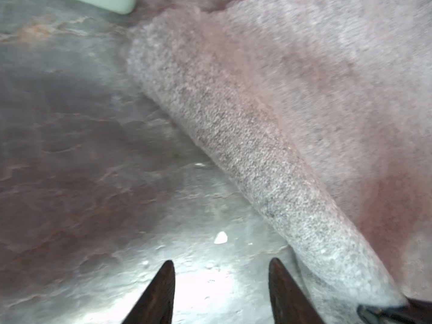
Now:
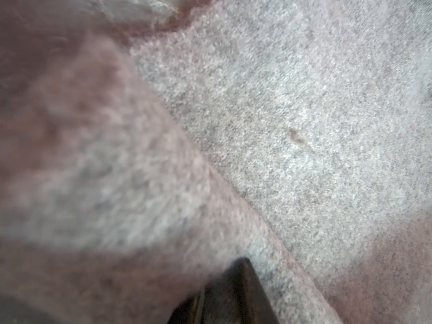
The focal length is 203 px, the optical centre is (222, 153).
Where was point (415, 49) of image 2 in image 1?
[430, 49]
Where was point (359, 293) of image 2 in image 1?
[378, 183]
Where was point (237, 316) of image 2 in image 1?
on the gripper
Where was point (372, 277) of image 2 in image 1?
[388, 181]
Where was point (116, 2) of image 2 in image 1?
out of view
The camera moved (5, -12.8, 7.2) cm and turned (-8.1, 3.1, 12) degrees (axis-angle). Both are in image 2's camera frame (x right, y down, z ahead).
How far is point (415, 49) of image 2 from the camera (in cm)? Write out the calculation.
Same point in image 1: (430, 49)
Lens distortion: small, but non-square pixels can throw off triangulation
Depth by eye: about 18.7 cm
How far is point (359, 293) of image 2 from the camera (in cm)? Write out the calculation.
Same point in image 1: (378, 183)
Lens distortion: small, but non-square pixels can throw off triangulation
Depth by eye: about 14.6 cm
